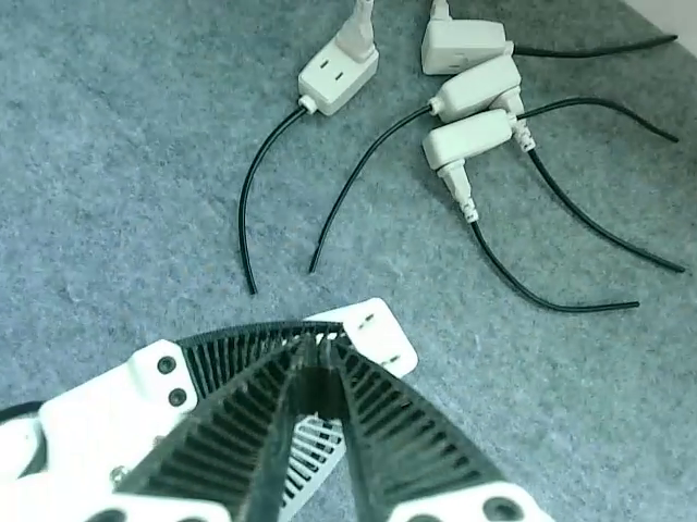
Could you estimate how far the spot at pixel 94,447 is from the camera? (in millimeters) about 131mm
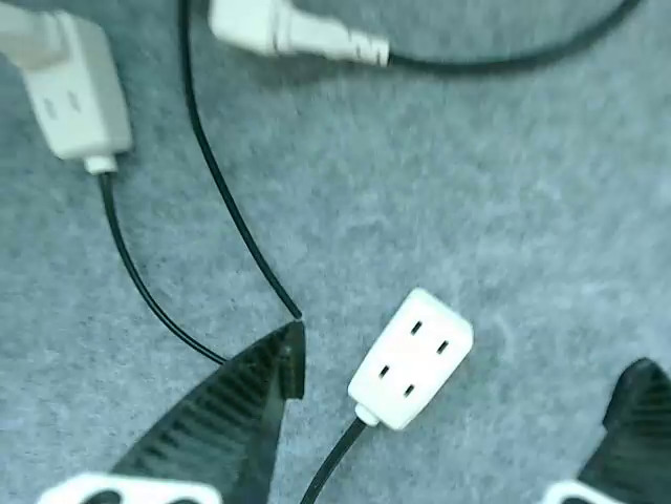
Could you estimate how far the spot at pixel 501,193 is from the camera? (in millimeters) about 181mm
